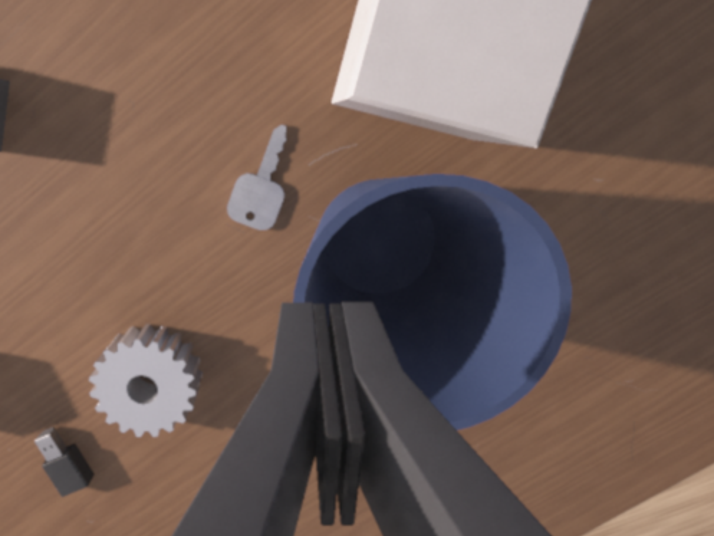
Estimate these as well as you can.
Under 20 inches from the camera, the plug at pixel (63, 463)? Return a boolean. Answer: True
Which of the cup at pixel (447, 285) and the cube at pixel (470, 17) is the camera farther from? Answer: I'd go with the cup.
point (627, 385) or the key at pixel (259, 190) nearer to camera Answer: The key at pixel (259, 190) is nearer.
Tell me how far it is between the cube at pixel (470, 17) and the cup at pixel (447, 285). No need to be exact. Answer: The distance is about 4 inches.
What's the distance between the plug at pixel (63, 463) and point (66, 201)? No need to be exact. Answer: roughly 5 inches
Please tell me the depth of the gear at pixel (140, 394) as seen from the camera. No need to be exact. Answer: About 9 inches from the camera.
